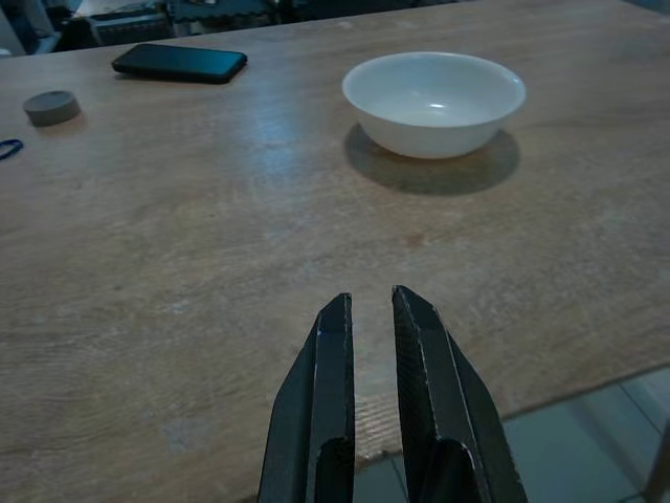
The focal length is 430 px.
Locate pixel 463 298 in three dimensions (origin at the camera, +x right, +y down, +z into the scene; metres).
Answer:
(0.068, 0.027, 0.240)

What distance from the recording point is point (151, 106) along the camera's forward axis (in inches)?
17.98

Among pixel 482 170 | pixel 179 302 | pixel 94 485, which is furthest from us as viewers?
pixel 482 170

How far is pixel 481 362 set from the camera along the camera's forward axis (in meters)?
0.208

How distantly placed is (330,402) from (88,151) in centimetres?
40.3

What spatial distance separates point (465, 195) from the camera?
12.34 inches

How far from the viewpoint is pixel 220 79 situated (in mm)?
487

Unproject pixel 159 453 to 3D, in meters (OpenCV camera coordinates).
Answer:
(-0.078, 0.088, 0.184)

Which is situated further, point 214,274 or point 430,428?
point 214,274

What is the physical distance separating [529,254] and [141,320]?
231 mm

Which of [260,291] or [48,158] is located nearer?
[260,291]

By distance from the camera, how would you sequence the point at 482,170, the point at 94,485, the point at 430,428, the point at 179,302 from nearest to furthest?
the point at 430,428 → the point at 94,485 → the point at 179,302 → the point at 482,170

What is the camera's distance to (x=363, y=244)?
0.276 m

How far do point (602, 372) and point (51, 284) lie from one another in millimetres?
308

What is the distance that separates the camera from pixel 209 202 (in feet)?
1.043

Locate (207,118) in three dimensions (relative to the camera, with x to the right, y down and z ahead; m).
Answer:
(-0.133, -0.130, 0.427)

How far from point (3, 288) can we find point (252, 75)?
0.354 m

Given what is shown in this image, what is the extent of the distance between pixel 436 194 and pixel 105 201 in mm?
249

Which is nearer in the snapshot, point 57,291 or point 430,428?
point 430,428

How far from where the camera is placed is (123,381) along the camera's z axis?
0.211 m

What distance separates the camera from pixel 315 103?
44.7cm

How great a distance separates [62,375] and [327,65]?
0.450 metres

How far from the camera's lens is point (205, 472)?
0.178 metres
